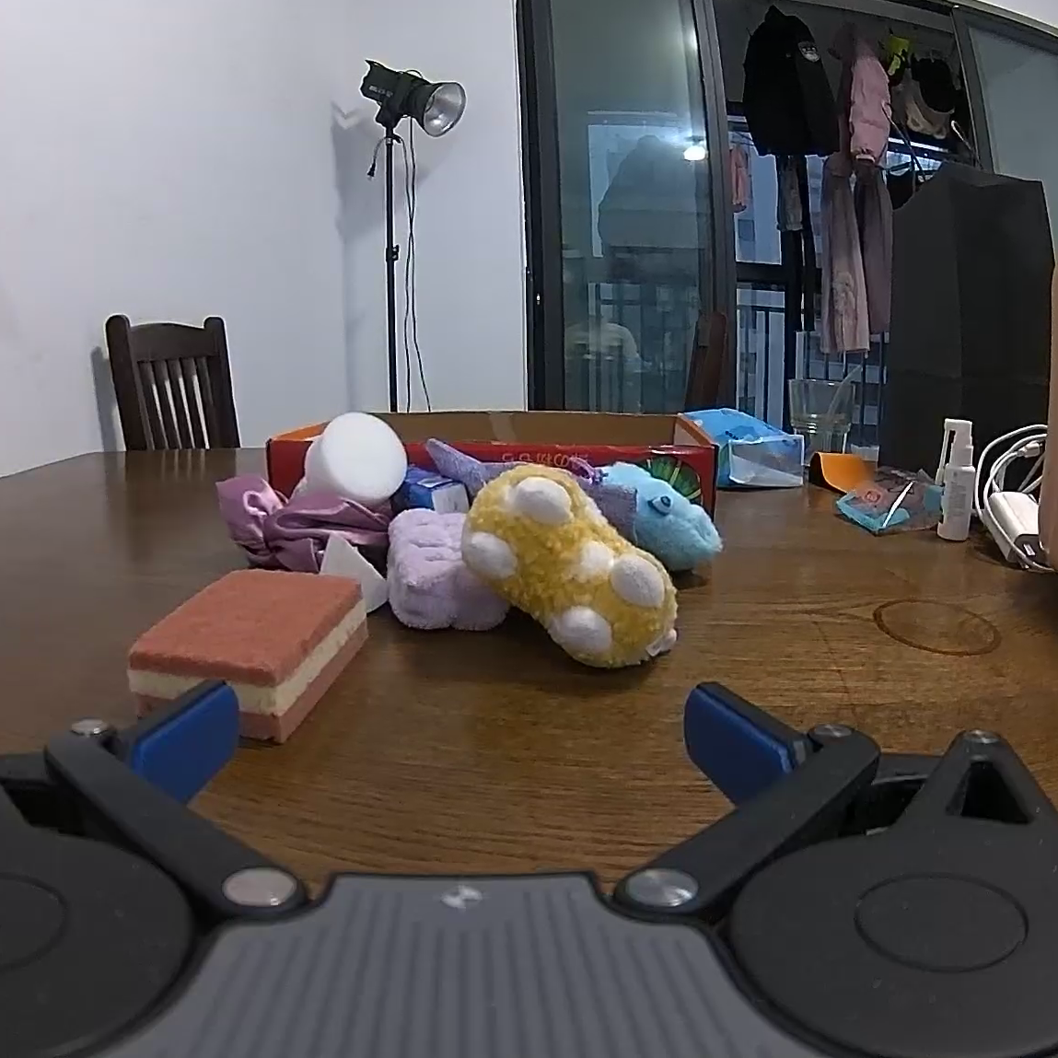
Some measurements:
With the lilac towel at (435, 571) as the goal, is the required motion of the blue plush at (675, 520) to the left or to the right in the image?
left
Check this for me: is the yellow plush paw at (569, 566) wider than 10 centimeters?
no
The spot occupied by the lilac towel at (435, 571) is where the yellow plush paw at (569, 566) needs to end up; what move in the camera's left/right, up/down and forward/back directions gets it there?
left: 5.6 centimeters, down: 0.5 centimeters, forward: 4.4 centimeters
